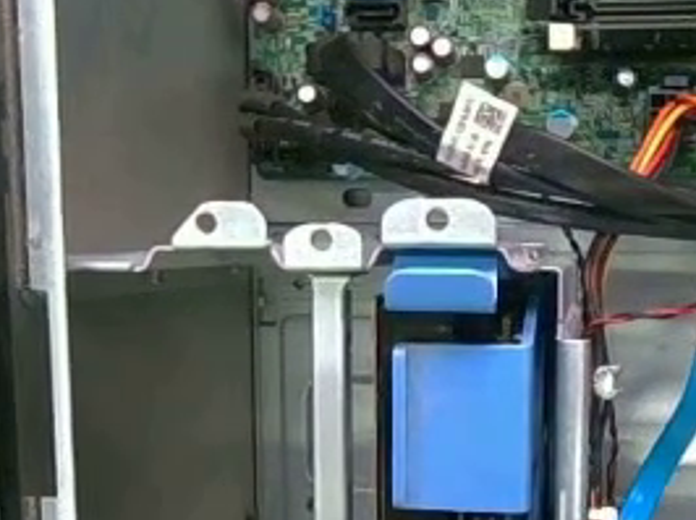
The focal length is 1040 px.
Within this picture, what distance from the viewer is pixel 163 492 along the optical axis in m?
0.251

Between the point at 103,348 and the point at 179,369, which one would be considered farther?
the point at 179,369

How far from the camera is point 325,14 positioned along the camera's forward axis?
30.4 centimetres

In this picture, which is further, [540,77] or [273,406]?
[273,406]

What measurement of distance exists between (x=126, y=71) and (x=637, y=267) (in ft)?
0.510

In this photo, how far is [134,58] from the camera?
23.9cm

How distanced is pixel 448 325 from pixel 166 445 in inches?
4.64

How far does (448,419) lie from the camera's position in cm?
15.8

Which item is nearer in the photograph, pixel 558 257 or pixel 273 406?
pixel 558 257

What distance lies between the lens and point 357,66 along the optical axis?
0.826 feet

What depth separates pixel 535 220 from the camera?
0.239 metres

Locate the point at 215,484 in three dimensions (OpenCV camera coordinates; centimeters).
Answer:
(-3.6, 6.3, 28.8)

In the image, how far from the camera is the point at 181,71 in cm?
26.7

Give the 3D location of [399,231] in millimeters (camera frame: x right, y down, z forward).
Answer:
(8, -4, 157)

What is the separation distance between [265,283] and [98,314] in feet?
0.353

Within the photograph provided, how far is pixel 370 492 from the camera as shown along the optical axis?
16.7 centimetres

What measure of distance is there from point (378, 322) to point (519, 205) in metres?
0.084
